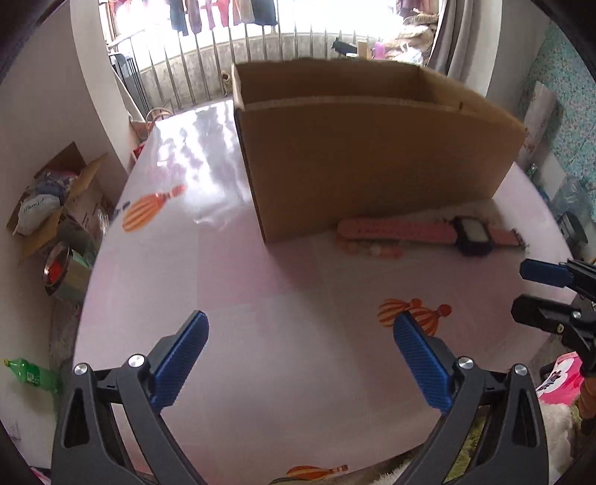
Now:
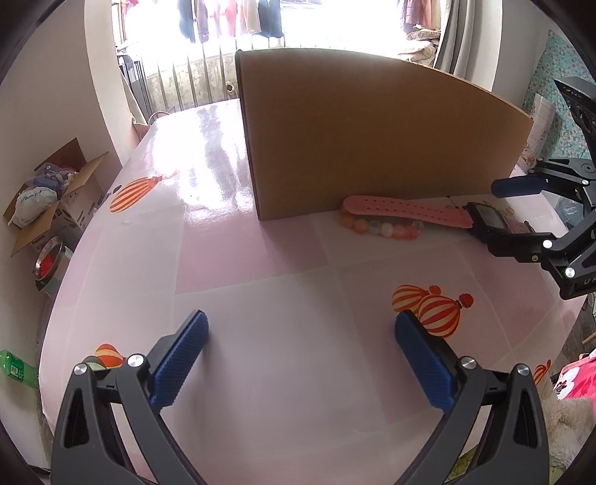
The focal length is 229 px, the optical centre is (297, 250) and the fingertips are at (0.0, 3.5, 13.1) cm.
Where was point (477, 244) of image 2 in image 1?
[459, 258]
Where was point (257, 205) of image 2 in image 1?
[262, 230]
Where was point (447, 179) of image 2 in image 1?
[437, 193]
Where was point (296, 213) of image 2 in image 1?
[297, 235]
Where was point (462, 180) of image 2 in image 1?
[450, 194]
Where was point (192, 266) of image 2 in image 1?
[206, 286]
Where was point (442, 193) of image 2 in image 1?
[432, 206]
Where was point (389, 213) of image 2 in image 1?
[378, 235]
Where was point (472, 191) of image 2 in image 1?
[462, 200]
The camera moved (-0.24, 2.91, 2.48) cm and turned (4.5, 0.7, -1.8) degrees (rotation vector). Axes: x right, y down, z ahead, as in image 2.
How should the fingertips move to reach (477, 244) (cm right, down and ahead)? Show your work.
Match in image 1: (459, 258)
Lens distortion: too large to triangulate
Depth by eye ≈ 14.8 cm
Right of the camera ≈ 15.0 cm
Down from the camera ≈ -0.5 cm
From the fingertips = (right, down, depth) - fingertips = (15.0, -0.5, 14.8) - (0.0, 3.5, 13.1) = (15.0, -4.0, 1.7) cm
Between the fingers? no
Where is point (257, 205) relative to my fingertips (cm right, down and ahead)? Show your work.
Match in image 1: (262, 230)
Lens distortion: small
Without the rotation = (262, 230) rotated by (-4.5, -0.7, 1.8) degrees = (260, 247)
Shift in y = 247 - 205 = 42 px
Pixels from centre = 247 - 250 = -3 px
Depth = (focal length × move down - pixels from centre × move ahead) / shift = (229 × 2.91 - (-3) × 2.48) / 42 = (666.39 - (-7.44)) / 42 = 673.83 / 42 = 16.0 cm
Right of the camera ≈ -2.9 cm
Down from the camera ≈ -3.3 cm
From the fingertips = (right, down, depth) - fingertips = (-2.9, -3.3, 16.0) - (0.0, 3.5, 13.1) = (-2.9, -6.8, 2.9) cm
Between the fingers? no
